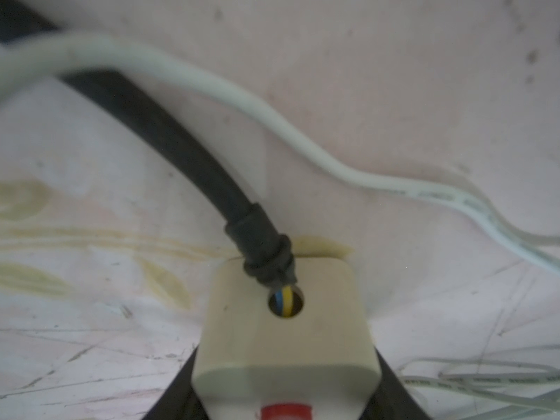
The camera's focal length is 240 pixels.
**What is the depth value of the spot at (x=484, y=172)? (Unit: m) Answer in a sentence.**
The z-distance from the camera to the spot at (x=484, y=172) is 0.060 metres.

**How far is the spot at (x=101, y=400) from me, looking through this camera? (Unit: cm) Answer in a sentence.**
From the lens, the spot at (x=101, y=400) is about 14.7 centimetres away.

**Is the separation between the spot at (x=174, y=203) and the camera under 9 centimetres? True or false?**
True

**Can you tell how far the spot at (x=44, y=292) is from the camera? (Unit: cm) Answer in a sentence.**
From the lens, the spot at (x=44, y=292) is about 8.4 centimetres away.

